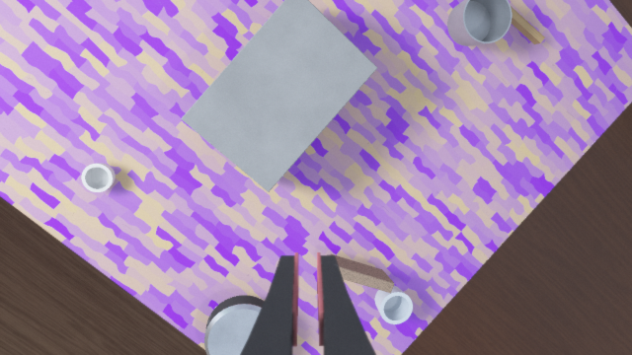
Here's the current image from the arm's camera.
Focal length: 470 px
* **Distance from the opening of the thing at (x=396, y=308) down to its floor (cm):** 2
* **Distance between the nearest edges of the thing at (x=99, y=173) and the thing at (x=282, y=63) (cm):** 10
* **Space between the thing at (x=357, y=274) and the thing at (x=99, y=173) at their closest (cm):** 26
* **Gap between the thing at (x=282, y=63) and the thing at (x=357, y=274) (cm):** 12
